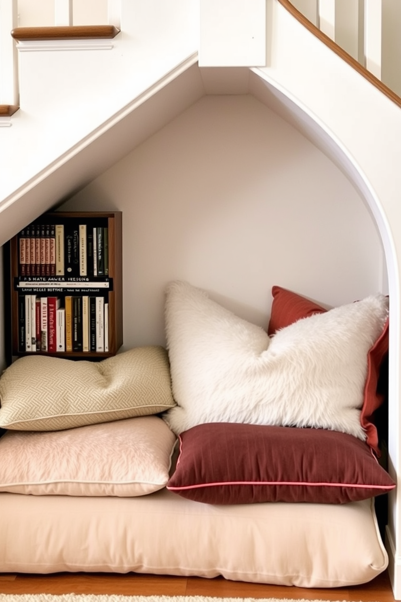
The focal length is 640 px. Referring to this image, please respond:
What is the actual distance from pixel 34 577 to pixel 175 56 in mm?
1651

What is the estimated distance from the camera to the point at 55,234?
2.52 m

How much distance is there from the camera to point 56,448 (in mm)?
2059

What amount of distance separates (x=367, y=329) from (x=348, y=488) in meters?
0.58

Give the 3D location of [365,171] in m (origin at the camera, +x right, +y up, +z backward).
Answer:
(0.49, 0.38, -1.89)

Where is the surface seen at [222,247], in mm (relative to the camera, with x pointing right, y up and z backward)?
(90, 222, -2676)

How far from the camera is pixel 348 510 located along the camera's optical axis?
1.93m

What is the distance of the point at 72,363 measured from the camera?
7.80 ft

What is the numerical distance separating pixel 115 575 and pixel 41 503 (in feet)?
1.06

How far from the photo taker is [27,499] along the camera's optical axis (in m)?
2.00

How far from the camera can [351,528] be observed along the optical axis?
75.0 inches

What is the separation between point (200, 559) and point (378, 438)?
0.73 metres

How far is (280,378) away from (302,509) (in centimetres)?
43

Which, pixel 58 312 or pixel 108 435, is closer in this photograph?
pixel 108 435

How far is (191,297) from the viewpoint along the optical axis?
254 cm

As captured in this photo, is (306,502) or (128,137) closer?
(306,502)

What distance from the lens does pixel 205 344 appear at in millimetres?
2355

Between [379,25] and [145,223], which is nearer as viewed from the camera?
[379,25]

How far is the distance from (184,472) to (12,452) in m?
0.58

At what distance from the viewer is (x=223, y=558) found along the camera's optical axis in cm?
193

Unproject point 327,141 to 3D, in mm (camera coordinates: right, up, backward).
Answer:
(411, 515, -2076)
